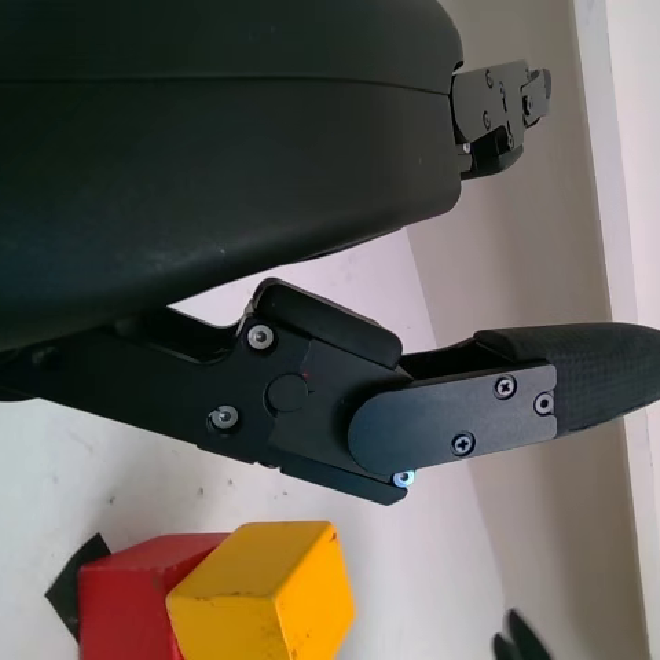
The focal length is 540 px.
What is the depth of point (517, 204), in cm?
64.2
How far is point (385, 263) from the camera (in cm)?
59.1
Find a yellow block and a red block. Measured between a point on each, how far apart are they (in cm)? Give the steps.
Yellow block: pixel (268, 597), depth ≈ 17.2 cm
Red block: pixel (125, 587), depth ≈ 19.2 cm
Offset across the image ≈ 5.7 cm
Depth offset = 19.2 − 17.2 = 2.0 cm
Distance = √(offset across the image² + depth offset²) = √(5.7² + 2.0²) = 6.0 cm
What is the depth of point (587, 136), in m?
0.60
